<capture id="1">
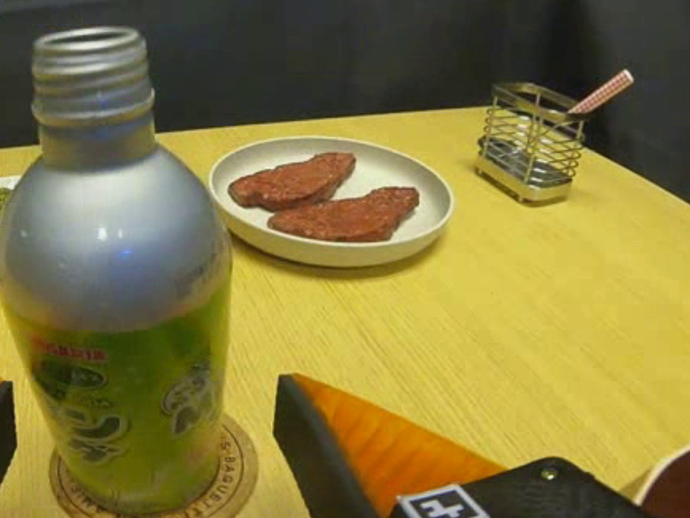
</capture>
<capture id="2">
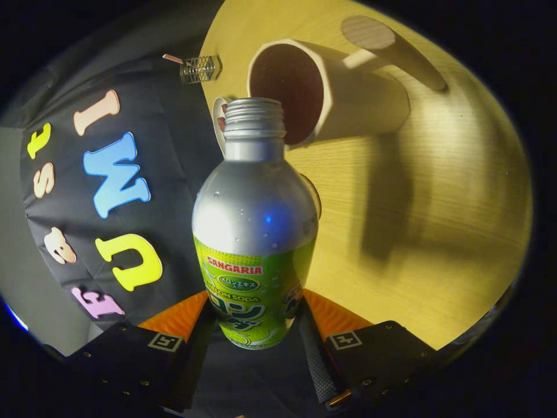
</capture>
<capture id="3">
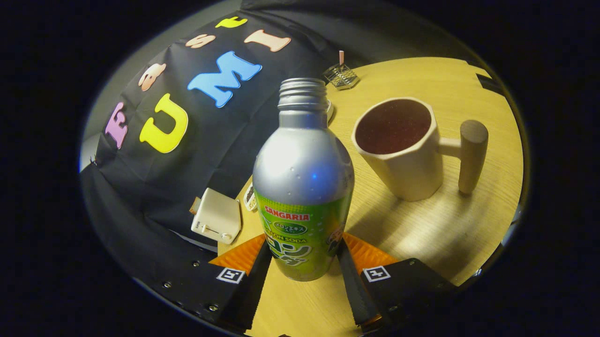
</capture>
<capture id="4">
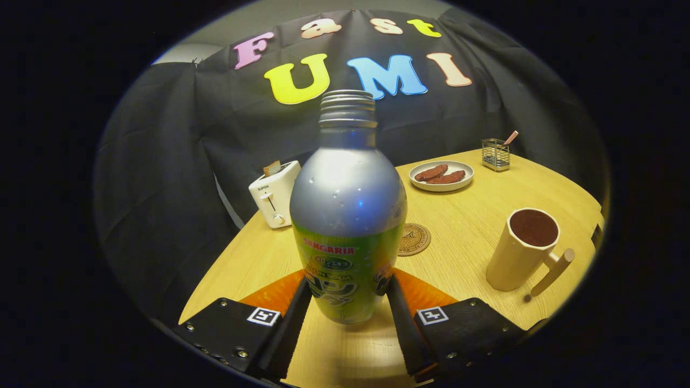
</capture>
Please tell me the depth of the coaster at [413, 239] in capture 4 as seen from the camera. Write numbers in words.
twelve inches
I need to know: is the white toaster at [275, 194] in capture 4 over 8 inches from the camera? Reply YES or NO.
YES
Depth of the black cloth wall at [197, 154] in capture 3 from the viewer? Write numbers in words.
twenty-four inches
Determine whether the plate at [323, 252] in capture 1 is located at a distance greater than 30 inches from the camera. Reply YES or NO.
NO
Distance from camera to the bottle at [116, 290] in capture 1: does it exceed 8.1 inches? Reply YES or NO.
NO
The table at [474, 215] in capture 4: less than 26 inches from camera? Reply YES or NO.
YES
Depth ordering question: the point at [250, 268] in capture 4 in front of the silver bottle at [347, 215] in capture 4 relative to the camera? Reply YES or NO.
NO
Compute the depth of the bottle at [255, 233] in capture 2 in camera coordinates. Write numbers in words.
three inches
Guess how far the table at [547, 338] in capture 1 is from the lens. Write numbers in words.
thirteen inches
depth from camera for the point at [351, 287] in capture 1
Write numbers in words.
fourteen inches
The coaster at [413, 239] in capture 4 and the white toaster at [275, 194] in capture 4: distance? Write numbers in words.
thirteen inches
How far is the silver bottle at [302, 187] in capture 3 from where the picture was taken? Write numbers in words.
three inches
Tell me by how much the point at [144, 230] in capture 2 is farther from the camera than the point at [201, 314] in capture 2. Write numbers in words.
twenty-two inches
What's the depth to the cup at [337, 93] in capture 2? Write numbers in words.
three inches
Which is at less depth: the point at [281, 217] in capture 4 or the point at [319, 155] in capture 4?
the point at [319, 155] in capture 4
